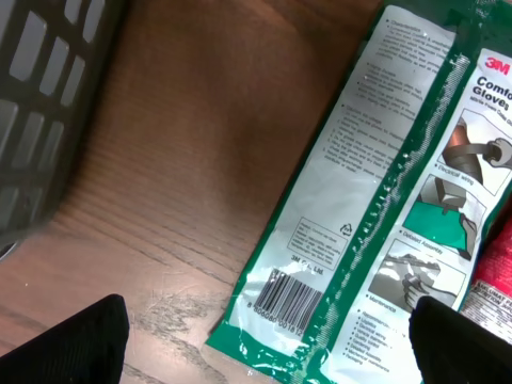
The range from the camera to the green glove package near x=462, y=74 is 22 cm.
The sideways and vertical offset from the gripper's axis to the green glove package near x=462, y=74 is 13 cm to the right and 5 cm up.
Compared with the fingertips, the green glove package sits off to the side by 13 cm to the right.
